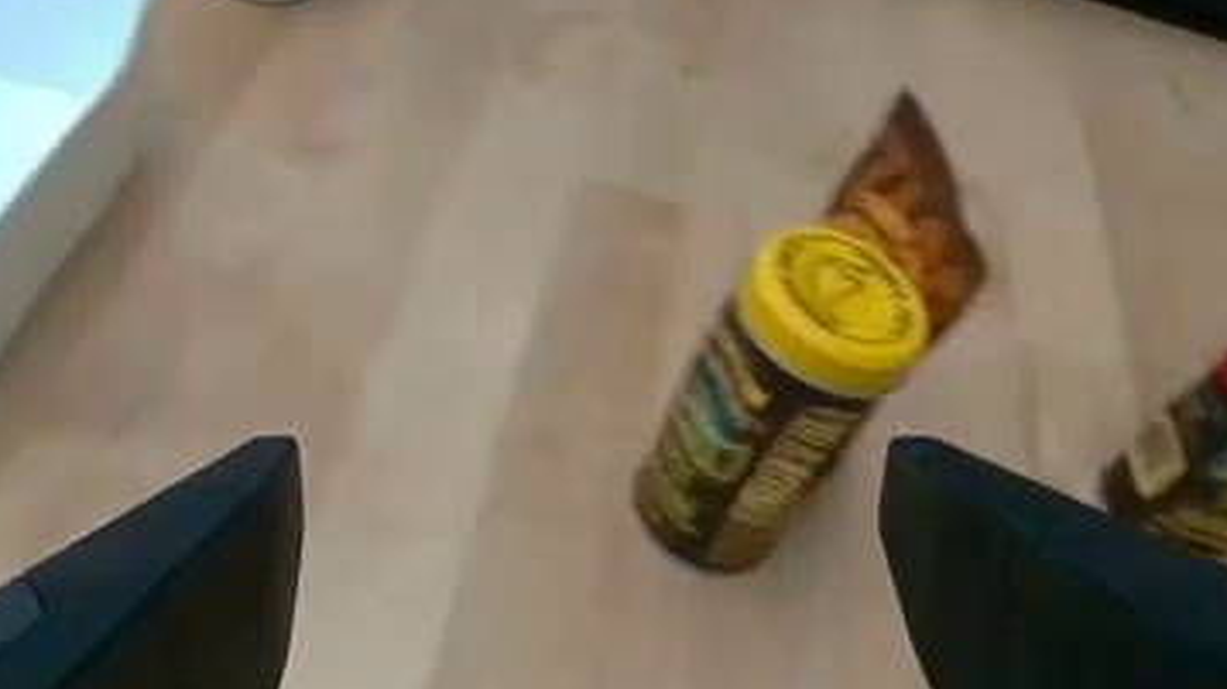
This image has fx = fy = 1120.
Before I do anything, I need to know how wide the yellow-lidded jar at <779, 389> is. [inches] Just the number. 1.8
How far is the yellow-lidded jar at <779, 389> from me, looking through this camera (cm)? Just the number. 28.4
